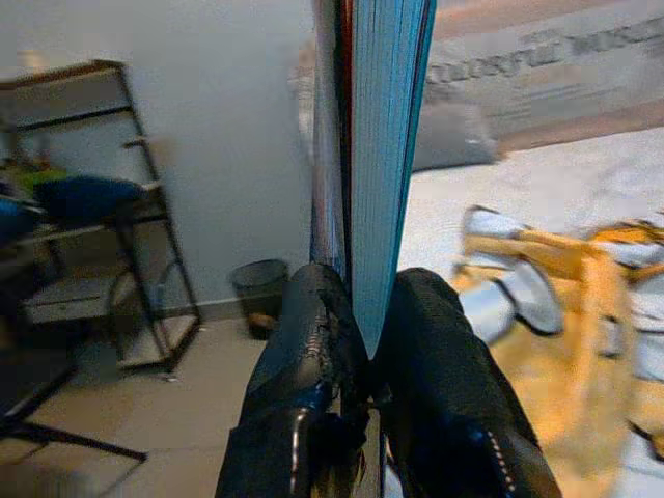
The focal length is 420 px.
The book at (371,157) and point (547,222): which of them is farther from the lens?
point (547,222)
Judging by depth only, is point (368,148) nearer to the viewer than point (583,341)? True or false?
True.
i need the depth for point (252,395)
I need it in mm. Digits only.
63
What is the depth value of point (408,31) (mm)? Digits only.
63
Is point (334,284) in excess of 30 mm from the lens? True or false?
True.
